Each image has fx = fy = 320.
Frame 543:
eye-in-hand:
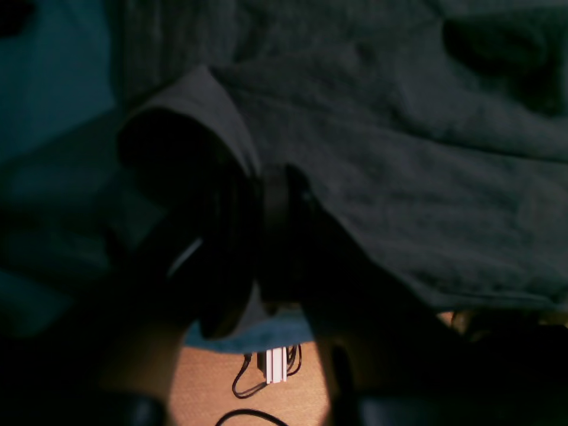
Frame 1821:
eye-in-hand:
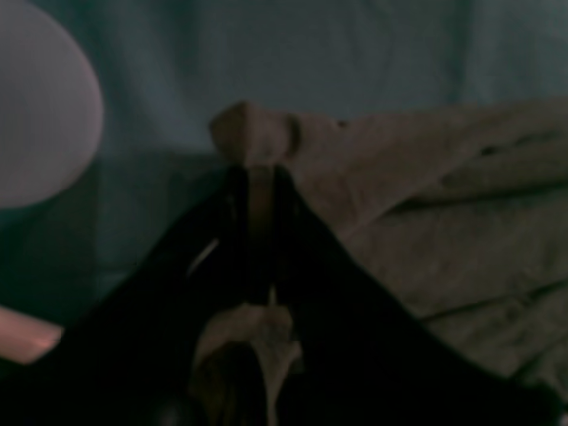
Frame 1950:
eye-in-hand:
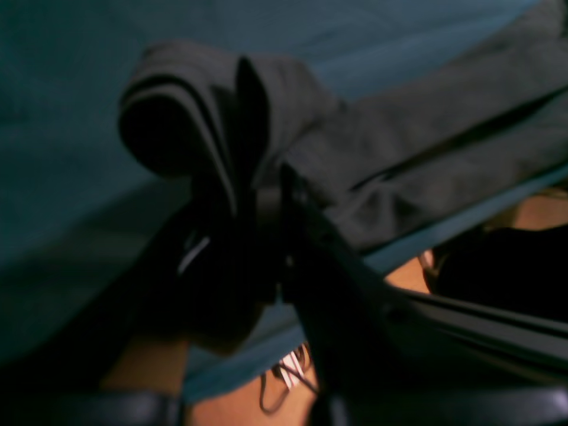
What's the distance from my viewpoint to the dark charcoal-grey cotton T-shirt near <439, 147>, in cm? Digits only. 27.8
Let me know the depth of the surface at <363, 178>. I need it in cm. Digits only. 24.2
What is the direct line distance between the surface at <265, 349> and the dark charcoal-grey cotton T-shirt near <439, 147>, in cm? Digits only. 21.3
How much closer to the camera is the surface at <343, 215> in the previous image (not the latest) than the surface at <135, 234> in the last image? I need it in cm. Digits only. 2.9
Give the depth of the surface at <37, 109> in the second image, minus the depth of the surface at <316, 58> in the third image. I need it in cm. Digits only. -11.8
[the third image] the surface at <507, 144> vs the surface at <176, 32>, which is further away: surface at <507, 144>
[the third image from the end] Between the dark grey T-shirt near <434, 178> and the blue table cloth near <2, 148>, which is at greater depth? dark grey T-shirt
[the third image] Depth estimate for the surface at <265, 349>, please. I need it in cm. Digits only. 21.7
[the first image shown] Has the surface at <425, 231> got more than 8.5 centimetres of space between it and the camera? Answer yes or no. yes
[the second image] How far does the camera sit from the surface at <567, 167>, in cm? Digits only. 20.3
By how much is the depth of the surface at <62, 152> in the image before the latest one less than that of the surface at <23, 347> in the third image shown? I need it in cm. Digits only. 3.8
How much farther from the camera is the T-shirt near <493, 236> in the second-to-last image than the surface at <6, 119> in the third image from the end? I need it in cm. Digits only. 6.3
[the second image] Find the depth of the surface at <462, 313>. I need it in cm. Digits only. 20.4
